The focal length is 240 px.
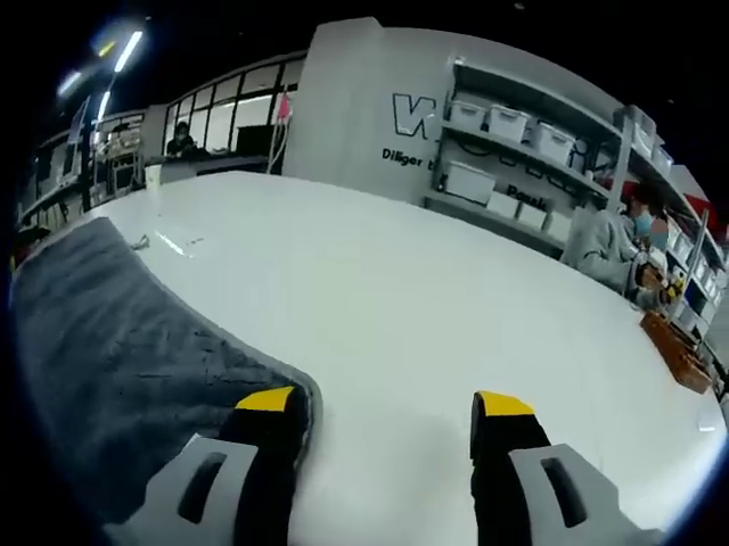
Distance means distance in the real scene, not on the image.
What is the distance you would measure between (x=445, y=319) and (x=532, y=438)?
166mm

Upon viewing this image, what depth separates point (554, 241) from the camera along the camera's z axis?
4.902 ft

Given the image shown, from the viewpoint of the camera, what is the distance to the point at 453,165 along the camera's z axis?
5.519 feet

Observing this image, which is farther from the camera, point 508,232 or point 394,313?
point 508,232

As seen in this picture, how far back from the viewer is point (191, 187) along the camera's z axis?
54.3 centimetres

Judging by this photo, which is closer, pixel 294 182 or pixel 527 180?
pixel 294 182

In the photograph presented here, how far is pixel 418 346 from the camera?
18.7 cm

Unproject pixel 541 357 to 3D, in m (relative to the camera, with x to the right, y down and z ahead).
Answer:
(0.166, 0.075, 0.196)

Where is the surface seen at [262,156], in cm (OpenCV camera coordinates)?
(-137.8, -152.8, 235.0)

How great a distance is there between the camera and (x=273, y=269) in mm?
241

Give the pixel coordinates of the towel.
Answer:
(114, 353)

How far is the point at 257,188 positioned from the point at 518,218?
1.857 metres

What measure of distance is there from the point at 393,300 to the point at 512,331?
0.133 metres

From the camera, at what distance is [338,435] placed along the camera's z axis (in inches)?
4.35

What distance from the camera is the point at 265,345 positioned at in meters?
0.153

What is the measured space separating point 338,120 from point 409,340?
2.664 meters

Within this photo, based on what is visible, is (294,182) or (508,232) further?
(508,232)

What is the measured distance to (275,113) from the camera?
9.252 ft
